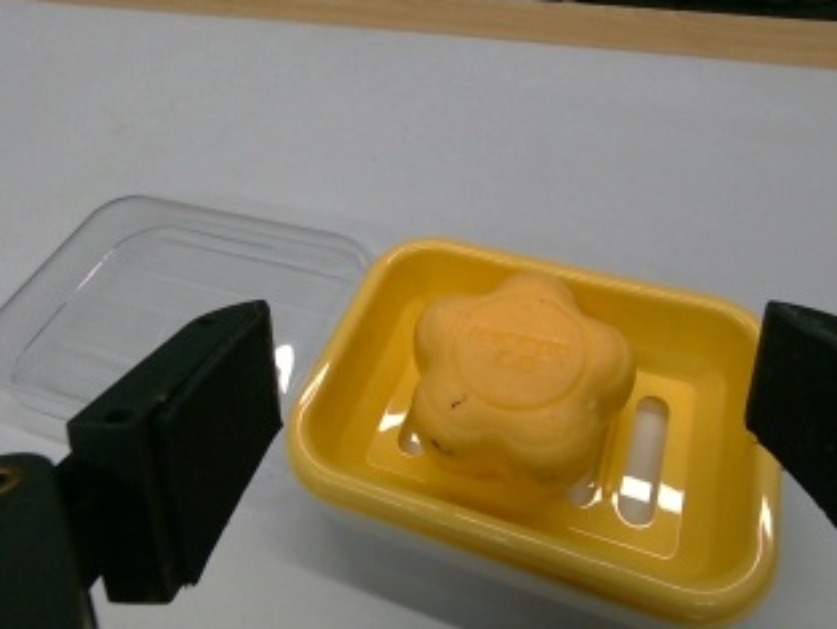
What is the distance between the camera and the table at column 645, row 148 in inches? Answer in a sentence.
The depth is 10.9 inches.
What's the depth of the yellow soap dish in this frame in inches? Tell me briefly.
Around 6.8 inches.
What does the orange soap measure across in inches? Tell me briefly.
The orange soap: about 2.3 inches.
